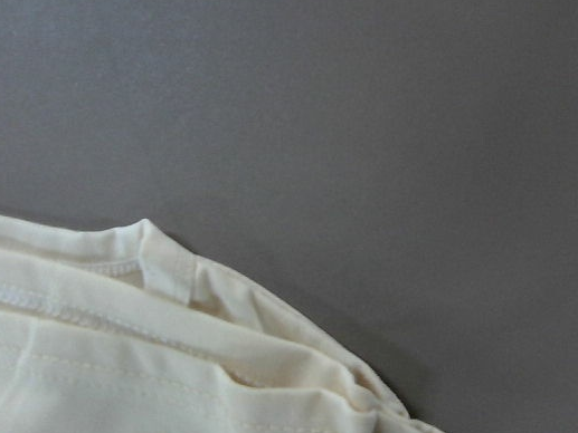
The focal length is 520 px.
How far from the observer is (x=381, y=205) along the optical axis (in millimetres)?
173

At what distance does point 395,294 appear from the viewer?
0.559 feet

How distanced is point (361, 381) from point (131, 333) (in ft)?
0.259

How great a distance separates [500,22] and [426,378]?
0.121 m

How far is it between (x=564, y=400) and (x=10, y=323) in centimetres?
18.8

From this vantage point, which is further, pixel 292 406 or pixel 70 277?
pixel 70 277

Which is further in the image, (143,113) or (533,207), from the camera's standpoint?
(143,113)

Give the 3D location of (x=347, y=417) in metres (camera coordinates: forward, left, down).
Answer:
(0.158, -0.018, 0.061)

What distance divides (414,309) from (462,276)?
0.063ft

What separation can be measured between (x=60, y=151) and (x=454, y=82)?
0.143 m

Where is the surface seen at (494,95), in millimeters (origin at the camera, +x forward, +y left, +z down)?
(168, -68, -40)

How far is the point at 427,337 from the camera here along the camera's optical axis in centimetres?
16.8

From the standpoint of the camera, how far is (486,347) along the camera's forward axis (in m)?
0.165

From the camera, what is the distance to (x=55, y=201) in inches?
7.62

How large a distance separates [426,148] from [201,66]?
85mm

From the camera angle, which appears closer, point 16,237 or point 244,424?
point 244,424

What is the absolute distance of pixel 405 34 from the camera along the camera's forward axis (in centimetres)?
17.4

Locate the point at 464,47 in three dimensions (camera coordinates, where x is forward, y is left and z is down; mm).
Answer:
(170, -59, -57)

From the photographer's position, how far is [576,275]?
16.1cm

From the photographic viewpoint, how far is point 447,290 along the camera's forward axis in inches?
6.60

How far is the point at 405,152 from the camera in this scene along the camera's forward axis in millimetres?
172
